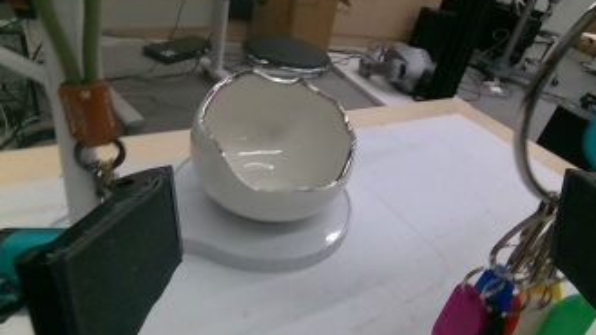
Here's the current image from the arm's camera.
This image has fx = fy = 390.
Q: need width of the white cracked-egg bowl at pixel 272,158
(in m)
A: 0.128
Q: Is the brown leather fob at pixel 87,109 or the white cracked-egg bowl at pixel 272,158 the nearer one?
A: brown leather fob
